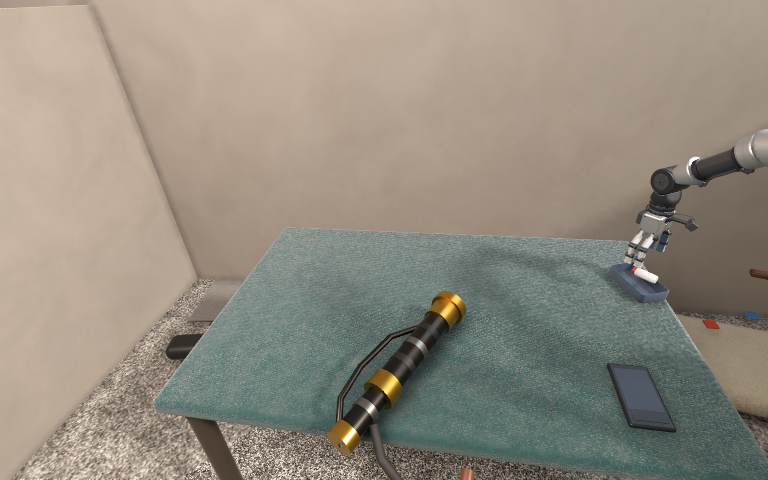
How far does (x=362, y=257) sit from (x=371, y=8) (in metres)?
1.036

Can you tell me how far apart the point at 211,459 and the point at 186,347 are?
3.339 ft

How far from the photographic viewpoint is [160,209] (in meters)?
2.300

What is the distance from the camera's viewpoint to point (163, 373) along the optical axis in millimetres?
1987

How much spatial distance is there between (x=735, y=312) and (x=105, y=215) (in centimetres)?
328.7

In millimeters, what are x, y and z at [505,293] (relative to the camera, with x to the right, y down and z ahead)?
(392, 173, 1266)

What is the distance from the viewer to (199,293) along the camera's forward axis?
252.6 centimetres

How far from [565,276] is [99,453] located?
1.991 m

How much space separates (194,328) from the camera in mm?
2253

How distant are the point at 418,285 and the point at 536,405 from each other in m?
0.526

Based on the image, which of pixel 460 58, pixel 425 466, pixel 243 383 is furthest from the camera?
pixel 460 58

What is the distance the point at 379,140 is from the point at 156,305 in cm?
162.3

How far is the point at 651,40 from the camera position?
151.6 centimetres

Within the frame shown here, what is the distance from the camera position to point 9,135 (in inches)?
59.56

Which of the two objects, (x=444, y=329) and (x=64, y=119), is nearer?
(x=444, y=329)

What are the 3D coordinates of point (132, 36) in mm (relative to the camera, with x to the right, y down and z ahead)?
(-1195, -967, 1862)

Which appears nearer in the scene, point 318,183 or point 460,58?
point 460,58

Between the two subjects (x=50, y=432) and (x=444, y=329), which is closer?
(x=444, y=329)

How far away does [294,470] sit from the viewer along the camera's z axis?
5.047 ft

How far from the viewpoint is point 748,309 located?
2058 mm

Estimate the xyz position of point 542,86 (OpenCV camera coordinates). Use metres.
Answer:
(0.674, -0.653, 1.668)

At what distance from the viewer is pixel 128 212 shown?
6.815 ft

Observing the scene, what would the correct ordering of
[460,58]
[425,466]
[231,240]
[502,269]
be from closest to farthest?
[502,269]
[425,466]
[460,58]
[231,240]
